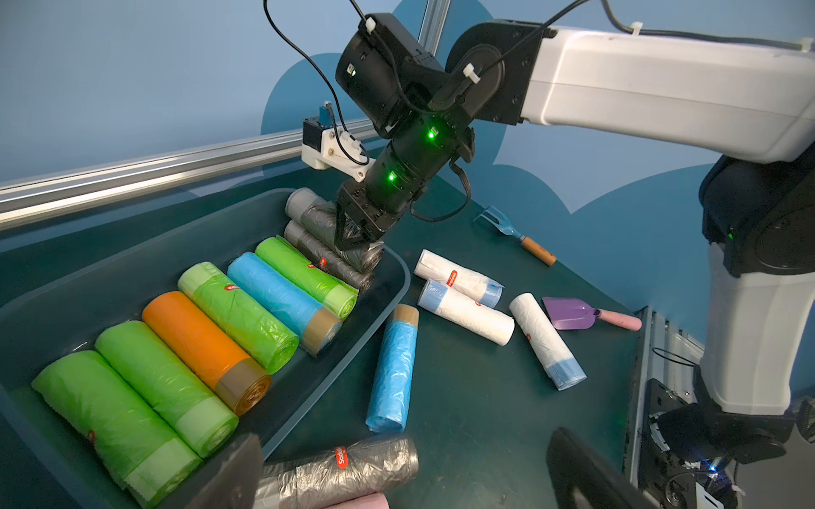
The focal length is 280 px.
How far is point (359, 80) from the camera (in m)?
0.24
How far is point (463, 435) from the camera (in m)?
0.34
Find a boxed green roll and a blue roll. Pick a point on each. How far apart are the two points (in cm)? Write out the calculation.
Boxed green roll: at (261, 334), depth ~ 29.5 cm
Blue roll: at (389, 405), depth ~ 30.3 cm
Offset in the image plane ~ 15.0 cm
Depth offset = 30.3 - 29.5 = 0.8 cm
Total distance = sqrt(offset in the image plane**2 + depth offset**2) = sqrt(15.0**2 + 0.8**2) = 15.0 cm
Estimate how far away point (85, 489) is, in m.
0.18
